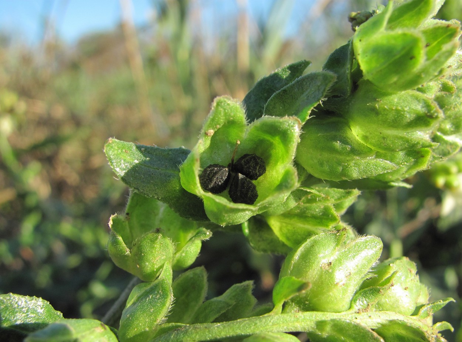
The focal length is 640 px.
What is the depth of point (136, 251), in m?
0.071
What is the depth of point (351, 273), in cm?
6.8
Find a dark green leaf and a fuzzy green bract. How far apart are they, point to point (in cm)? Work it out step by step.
Dark green leaf: at (155, 175), depth: about 6.9 cm
Fuzzy green bract: at (251, 142), depth: about 7.1 cm
Offset in the image plane: about 1.1 cm
Depth offset = 7.1 - 6.9 = 0.2 cm
Distance = sqrt(offset in the image plane^2 + depth offset^2) = sqrt(1.1^2 + 0.2^2) = 1.1 cm
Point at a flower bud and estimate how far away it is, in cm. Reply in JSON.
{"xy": [397, 286], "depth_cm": 7.0}
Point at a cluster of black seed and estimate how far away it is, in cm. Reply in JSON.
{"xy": [236, 177], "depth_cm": 7.0}
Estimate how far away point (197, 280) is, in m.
0.075
